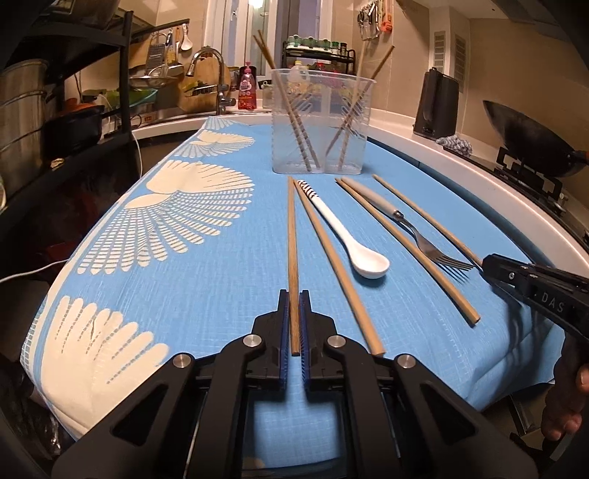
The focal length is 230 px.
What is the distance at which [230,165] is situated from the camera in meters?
0.34

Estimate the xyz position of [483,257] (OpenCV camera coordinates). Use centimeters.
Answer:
(19.9, 1.9, 17.7)

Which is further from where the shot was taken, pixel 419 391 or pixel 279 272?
pixel 279 272

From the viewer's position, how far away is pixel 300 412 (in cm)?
7.8

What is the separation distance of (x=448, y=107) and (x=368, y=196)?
2.015 ft

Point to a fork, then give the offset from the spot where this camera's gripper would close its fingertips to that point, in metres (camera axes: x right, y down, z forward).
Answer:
(416,232), offset (0.118, -0.042, 0.066)

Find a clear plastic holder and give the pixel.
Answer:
(320, 122)

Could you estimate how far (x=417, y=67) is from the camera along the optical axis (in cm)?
70.5

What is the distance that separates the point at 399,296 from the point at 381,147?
554 mm

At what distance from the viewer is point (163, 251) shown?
0.16 meters

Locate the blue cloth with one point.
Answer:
(206, 280)

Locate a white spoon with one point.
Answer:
[346,236]

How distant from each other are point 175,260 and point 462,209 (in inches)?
14.21

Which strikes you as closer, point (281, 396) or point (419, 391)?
point (419, 391)

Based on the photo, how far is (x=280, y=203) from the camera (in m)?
0.24

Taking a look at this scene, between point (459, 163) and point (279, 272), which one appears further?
point (459, 163)

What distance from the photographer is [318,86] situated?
259 mm

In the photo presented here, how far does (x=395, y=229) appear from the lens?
7.69 inches

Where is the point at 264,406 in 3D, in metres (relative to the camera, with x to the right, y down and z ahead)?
(-0.013, 0.073, 0.080)

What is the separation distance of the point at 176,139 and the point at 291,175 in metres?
0.61

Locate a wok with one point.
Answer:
(530, 144)

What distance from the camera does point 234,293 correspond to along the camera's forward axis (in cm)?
13.6

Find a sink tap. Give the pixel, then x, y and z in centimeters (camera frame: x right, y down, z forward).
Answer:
[221,79], at (-38.0, -82.4, 90.4)
